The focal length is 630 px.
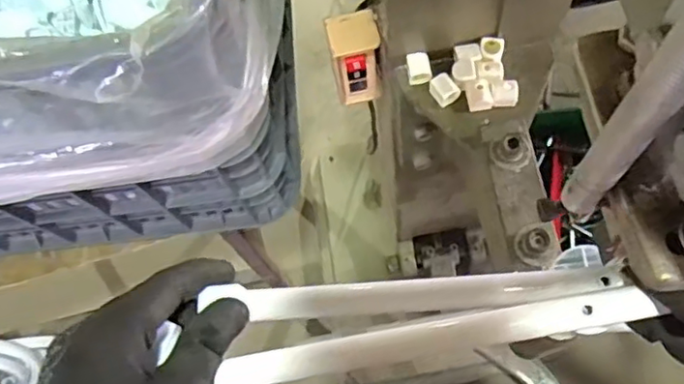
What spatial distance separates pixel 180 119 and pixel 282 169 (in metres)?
0.23

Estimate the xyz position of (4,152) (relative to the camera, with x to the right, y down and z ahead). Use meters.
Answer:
(-0.246, -0.030, 0.488)

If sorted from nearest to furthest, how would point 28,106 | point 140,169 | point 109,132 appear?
point 28,106 → point 109,132 → point 140,169

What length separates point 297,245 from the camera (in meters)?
1.47

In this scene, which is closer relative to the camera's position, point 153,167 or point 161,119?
point 161,119

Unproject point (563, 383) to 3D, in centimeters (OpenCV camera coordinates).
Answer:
(41.5, 35.7, 116.7)

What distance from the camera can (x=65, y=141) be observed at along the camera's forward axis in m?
0.48

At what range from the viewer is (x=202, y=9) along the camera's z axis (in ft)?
1.30

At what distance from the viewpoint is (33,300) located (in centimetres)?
142.6

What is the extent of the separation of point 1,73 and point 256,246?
2.077 ft

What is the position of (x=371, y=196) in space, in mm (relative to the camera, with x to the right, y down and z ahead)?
(66, 10, 1393)

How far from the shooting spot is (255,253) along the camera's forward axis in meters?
0.99

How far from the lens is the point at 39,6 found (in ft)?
1.94

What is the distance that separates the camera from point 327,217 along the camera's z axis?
1400 mm

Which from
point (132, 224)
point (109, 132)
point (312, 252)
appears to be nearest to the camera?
point (109, 132)

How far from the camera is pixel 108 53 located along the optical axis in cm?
39.4

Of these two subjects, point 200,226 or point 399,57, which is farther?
point 200,226

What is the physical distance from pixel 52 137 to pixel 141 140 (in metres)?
0.06

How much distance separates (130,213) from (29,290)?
0.84 metres

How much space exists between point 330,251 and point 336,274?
0.171 ft

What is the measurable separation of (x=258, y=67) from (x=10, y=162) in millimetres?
201

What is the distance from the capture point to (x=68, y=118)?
17.75 inches
